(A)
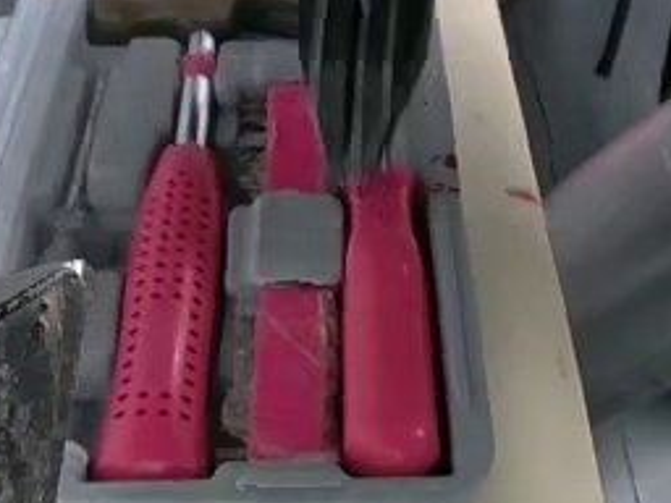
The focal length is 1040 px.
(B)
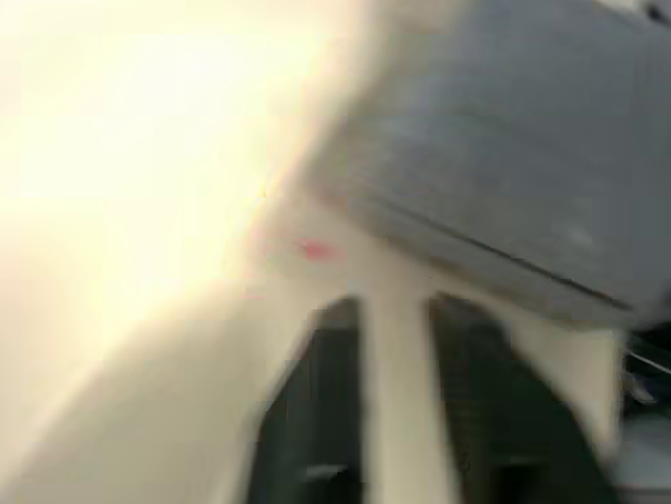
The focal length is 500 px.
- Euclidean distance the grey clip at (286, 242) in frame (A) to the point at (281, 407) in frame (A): 4.4 centimeters
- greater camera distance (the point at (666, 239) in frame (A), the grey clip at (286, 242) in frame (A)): The point at (666, 239) in frame (A)
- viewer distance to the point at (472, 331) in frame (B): 7.7 centimeters
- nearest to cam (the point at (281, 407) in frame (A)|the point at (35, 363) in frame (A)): The point at (35, 363) in frame (A)
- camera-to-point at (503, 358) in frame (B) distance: 7.3 centimeters
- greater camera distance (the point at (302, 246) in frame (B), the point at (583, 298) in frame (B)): The point at (302, 246) in frame (B)
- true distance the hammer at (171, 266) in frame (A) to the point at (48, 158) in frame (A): 5.4 centimeters
